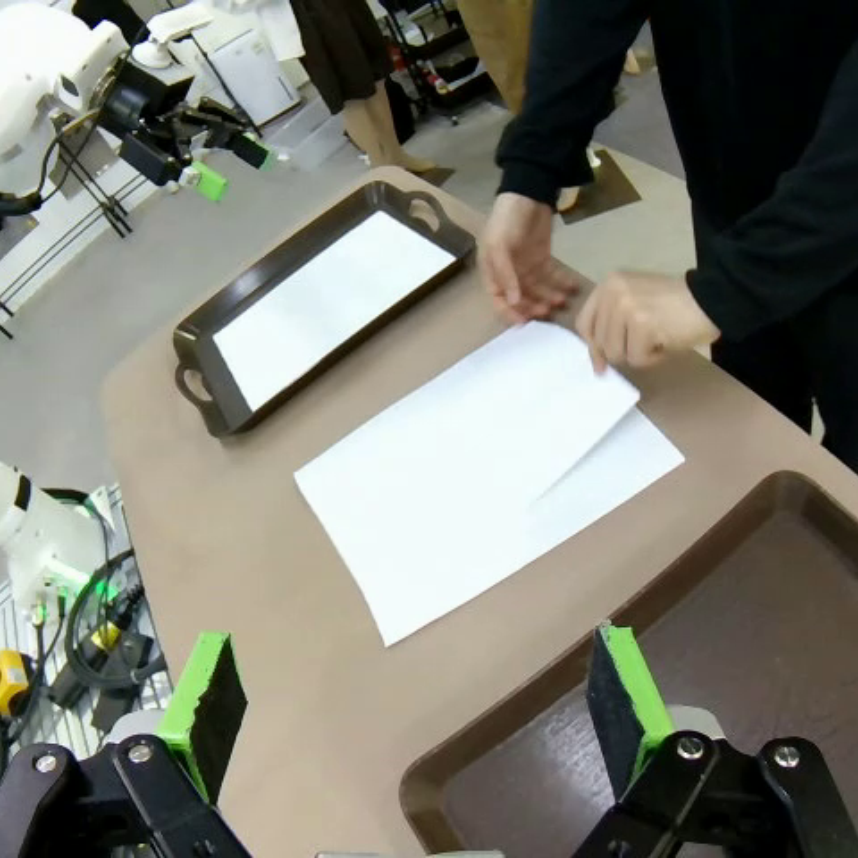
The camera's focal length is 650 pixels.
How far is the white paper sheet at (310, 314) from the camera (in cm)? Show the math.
True span ≈ 30.5 cm
Endpoints: (233, 373), (417, 233)
Apparent span = sqrt((417 - 233)^2 + (373 - 233)^2) = 231 px
Distance = focal length * true span / apparent span = 650 * 30.5 / 231 = 85.8 cm
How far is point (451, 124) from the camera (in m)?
2.79
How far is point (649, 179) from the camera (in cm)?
203.9
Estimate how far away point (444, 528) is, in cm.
57.0
